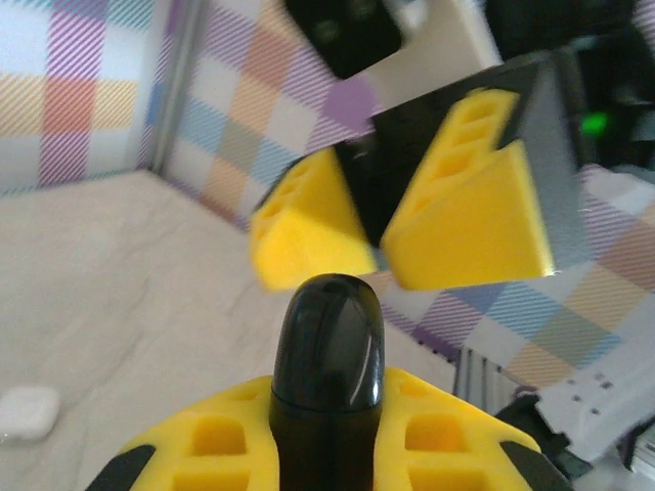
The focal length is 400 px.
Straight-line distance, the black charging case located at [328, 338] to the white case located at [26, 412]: 0.384 m.
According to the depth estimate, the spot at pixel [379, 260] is 0.179 m from the camera.
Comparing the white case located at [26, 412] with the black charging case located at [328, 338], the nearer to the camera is the black charging case.
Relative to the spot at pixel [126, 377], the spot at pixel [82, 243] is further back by 0.141 m.
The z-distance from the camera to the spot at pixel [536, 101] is 0.098 m.
